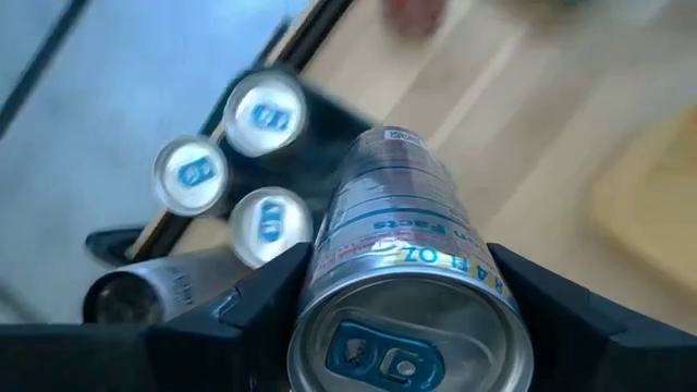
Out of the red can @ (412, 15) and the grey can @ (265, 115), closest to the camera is the grey can.
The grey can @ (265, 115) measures fifty-four millimetres across.
